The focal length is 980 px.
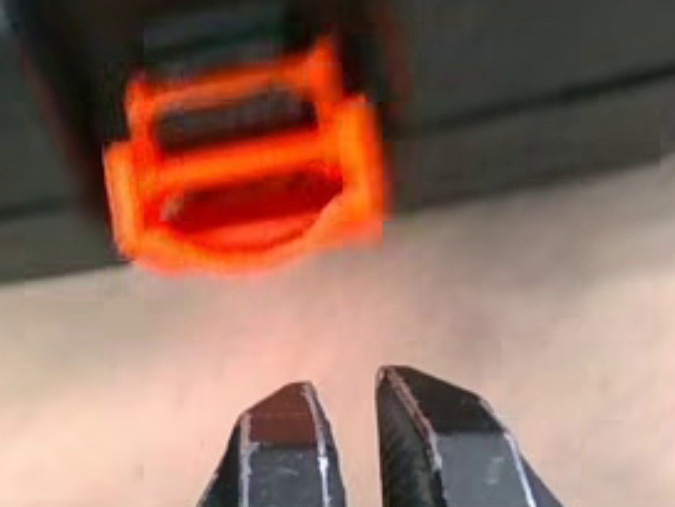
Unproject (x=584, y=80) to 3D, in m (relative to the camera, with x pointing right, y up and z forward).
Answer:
(0.030, 0.021, 0.125)

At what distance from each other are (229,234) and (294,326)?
0.022 meters

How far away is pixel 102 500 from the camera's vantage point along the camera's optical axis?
0.434 feet

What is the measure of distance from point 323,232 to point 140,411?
4.1cm

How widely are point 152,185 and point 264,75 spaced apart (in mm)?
18

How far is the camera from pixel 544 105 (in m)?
0.126

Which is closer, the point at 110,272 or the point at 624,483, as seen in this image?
the point at 624,483

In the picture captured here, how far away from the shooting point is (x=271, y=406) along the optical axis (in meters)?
0.086

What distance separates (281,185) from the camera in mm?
122

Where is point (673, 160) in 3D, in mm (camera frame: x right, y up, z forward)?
(45, 13, 139)

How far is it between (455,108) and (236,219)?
0.100 ft

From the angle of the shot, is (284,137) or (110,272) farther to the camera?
(110,272)

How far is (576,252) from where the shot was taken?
5.29 inches

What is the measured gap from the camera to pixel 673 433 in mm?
124

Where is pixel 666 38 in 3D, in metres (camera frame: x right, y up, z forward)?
(0.038, 0.025, 0.121)

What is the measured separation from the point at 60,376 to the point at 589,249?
0.076 m

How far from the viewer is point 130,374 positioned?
13.8cm

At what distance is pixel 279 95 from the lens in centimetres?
11.7

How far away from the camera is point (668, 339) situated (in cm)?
12.8
